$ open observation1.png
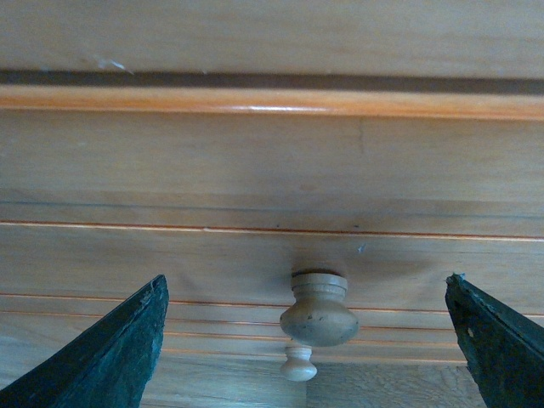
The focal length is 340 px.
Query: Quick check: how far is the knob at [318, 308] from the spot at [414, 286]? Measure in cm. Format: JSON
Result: {"result_cm": 3.9}
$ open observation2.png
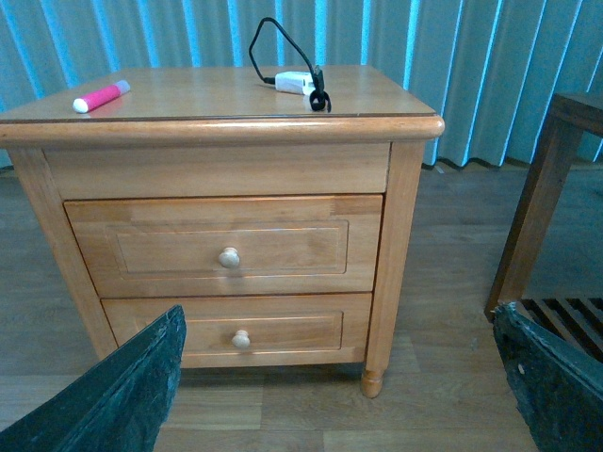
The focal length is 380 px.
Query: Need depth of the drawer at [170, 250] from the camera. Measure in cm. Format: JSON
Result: {"result_cm": 46.4}
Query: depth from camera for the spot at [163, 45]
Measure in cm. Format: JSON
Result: {"result_cm": 130.3}
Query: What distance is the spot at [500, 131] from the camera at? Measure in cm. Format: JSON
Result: {"result_cm": 147.0}
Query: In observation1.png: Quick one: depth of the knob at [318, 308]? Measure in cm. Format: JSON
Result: {"result_cm": 9.8}
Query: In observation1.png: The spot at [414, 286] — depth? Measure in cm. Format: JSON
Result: {"result_cm": 11.5}
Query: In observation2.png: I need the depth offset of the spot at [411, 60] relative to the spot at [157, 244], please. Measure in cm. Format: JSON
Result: {"result_cm": 92.3}
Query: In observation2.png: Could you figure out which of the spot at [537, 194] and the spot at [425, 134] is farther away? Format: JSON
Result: {"result": "spot at [537, 194]"}
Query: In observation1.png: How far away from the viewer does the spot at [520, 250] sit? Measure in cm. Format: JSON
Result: {"result_cm": 9.0}
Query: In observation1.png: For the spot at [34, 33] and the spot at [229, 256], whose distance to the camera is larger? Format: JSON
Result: {"result": "spot at [229, 256]"}
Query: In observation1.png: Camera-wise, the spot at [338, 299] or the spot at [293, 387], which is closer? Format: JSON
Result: {"result": "spot at [338, 299]"}
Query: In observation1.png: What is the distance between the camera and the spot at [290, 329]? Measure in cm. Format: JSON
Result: {"result_cm": 10.3}
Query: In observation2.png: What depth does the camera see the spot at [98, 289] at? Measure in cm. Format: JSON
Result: {"result_cm": 49.3}
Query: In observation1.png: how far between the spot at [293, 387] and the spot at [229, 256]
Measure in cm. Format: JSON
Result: {"result_cm": 34.5}
